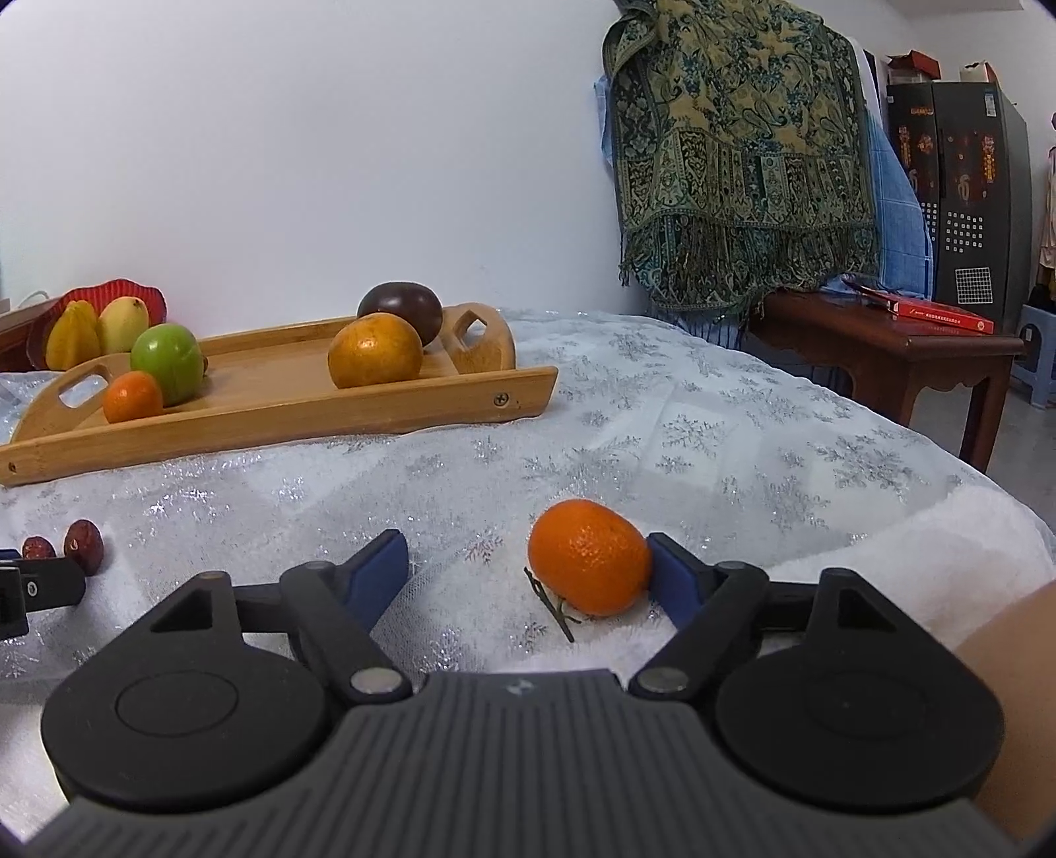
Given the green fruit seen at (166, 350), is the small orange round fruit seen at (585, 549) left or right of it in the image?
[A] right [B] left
[A]
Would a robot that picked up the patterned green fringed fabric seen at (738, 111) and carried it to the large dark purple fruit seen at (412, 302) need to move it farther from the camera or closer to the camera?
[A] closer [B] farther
[A]
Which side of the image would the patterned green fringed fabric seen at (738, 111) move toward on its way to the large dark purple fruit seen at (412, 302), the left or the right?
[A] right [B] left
[B]
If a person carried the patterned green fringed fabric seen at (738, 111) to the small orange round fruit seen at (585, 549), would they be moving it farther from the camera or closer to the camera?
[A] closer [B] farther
[A]
